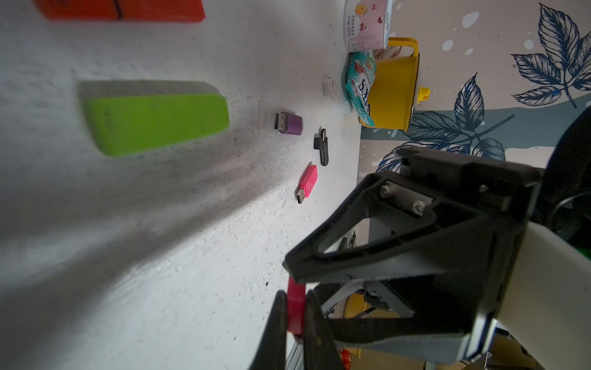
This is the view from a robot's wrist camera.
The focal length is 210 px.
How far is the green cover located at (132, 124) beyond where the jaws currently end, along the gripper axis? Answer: 1.0 cm
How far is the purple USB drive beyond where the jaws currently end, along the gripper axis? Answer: 11.9 cm
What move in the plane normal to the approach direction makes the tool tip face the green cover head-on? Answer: left: 5.6 cm, then up: 7.2 cm
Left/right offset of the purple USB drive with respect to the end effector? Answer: left: 0.5 cm
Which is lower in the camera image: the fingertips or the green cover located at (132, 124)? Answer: the fingertips
